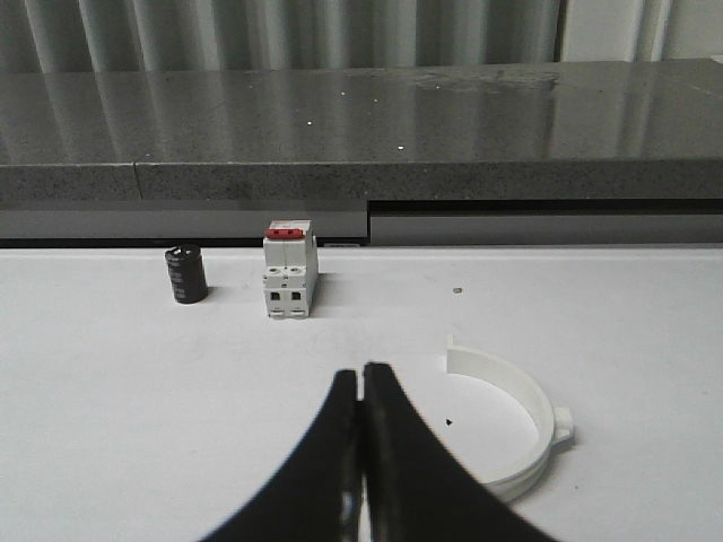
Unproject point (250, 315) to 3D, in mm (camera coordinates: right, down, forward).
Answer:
(-93, 50, 480)

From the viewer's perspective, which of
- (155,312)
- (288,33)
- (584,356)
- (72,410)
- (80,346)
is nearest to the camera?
(72,410)

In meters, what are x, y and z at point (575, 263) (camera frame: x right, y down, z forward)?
(0.211, 0.006, 0.542)

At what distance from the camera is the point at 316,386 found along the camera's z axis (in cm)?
39.5

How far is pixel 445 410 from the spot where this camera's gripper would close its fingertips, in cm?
26.9

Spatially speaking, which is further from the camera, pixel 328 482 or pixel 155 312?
pixel 155 312

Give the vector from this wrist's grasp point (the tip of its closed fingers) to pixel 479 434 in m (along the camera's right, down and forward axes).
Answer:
(0.073, 0.079, 0.234)

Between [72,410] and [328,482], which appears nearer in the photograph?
[328,482]

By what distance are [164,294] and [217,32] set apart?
2.211 feet

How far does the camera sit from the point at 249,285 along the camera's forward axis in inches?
20.69

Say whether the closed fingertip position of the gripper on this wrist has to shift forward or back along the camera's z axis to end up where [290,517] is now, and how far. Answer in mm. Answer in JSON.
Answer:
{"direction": "back", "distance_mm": 51}

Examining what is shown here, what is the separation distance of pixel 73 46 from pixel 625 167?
1.017 meters

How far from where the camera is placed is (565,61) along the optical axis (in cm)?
101.2

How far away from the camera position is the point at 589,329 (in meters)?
0.447

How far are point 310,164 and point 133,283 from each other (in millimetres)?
204

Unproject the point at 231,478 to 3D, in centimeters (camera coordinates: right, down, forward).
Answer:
(-7.4, 12.8, 32.6)

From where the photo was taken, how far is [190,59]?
1.073 m

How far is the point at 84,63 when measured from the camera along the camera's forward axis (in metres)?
1.092

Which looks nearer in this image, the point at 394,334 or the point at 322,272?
the point at 394,334

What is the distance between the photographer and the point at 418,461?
0.255 feet

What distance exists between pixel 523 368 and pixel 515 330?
0.160 ft

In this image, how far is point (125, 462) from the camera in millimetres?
339

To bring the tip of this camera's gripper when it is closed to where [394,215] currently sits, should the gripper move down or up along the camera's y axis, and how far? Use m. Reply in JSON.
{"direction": "up", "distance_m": 0.077}

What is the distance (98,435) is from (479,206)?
0.402 m

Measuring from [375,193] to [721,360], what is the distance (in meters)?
0.315

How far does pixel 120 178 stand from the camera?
566 millimetres

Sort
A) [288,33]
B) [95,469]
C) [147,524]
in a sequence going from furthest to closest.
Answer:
[288,33]
[95,469]
[147,524]
